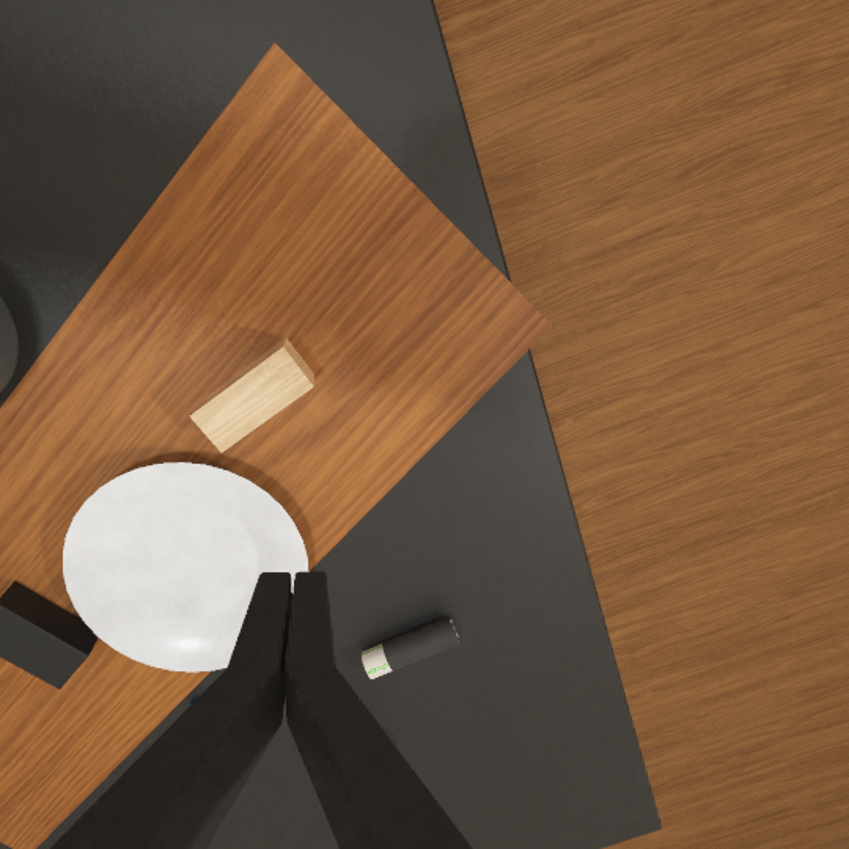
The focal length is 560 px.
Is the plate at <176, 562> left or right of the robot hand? left
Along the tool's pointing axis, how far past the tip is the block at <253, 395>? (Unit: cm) 18.7
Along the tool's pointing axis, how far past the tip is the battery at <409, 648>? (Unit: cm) 20.4
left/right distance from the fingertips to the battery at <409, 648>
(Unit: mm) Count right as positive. +57
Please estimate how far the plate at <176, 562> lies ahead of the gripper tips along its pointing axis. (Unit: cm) 21.0
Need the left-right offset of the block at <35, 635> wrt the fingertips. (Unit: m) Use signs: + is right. -0.174
